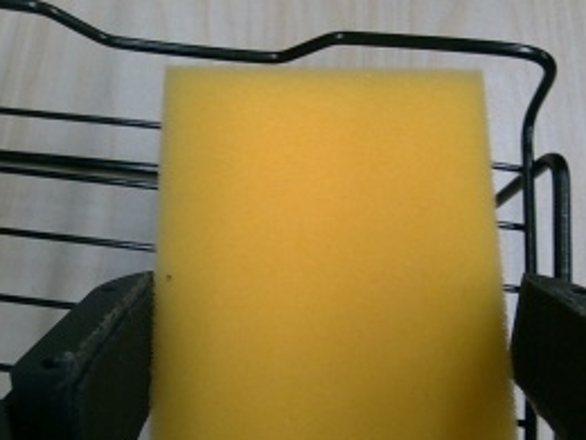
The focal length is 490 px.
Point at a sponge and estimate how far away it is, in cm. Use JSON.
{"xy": [323, 280], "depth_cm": 10.6}
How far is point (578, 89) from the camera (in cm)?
18.2
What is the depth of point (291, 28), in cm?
18.2
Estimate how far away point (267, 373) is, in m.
0.101
